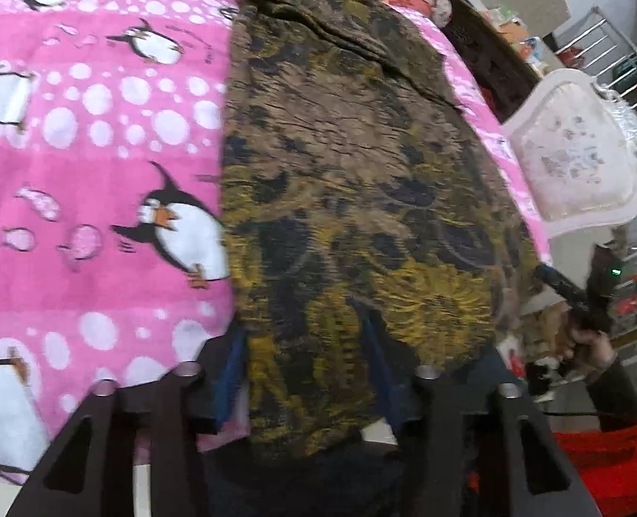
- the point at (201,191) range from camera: 4.7 inches
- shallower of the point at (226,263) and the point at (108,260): the point at (108,260)
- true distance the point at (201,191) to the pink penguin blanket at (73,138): 2.7 inches
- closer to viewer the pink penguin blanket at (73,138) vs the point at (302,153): the pink penguin blanket at (73,138)
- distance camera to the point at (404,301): 6.2 inches
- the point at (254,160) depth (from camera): 5.4 inches
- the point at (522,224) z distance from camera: 14.1 inches
